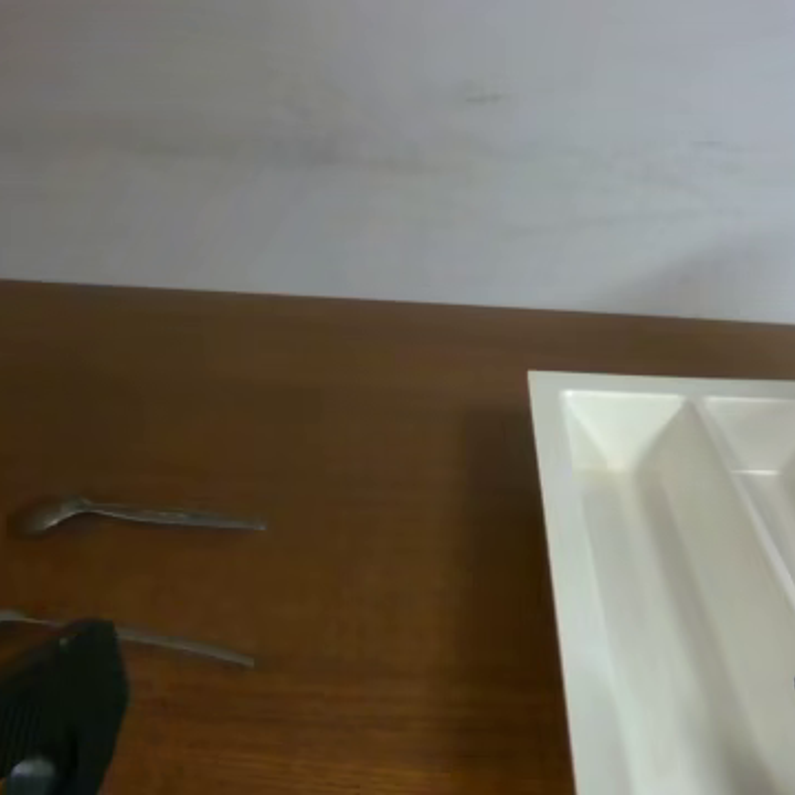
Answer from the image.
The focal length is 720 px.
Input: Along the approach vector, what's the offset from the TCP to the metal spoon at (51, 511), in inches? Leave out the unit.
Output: 9.3
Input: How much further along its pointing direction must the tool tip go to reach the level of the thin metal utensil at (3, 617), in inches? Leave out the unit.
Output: 6.5
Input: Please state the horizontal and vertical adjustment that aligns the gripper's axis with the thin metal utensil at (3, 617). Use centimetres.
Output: 20.3 left and 15.0 down
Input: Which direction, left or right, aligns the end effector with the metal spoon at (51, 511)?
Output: left
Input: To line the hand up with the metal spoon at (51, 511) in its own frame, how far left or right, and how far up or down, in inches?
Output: 8.6 left and 5.7 down
